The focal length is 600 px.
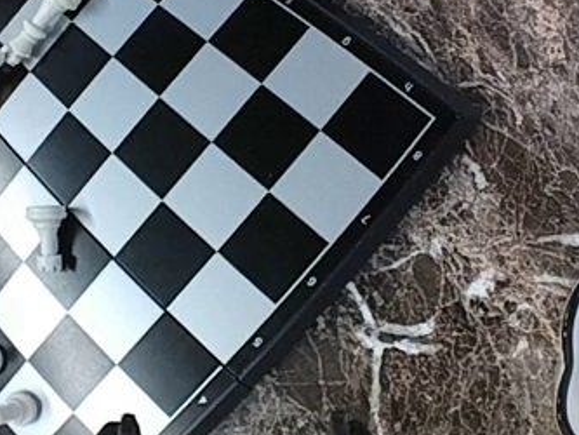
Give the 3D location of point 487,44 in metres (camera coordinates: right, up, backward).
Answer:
(0.088, 0.073, -0.244)

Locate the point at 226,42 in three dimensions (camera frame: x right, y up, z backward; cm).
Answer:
(-2.6, 7.4, -24.4)

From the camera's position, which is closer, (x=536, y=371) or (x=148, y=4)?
(x=536, y=371)

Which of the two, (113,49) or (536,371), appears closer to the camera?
(536,371)

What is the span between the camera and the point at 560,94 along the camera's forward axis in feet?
0.780

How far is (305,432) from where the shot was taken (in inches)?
9.49

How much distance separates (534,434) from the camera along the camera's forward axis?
8.92 inches

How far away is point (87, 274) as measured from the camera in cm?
24.4

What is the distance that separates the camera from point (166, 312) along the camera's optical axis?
237 millimetres

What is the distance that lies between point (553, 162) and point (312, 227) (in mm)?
106

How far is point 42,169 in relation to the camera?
25.2cm

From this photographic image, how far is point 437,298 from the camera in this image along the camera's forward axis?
0.239 m

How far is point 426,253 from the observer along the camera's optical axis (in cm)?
24.1

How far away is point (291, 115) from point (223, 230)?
0.175 feet

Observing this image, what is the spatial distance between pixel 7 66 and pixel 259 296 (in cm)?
16.4

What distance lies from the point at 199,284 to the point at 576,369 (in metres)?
0.147

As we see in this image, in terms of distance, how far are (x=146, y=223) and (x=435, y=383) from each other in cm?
13.6

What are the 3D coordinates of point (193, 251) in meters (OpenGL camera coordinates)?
(-0.038, -0.014, -0.238)

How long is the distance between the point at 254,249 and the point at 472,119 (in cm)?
10.0

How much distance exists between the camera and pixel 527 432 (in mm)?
227
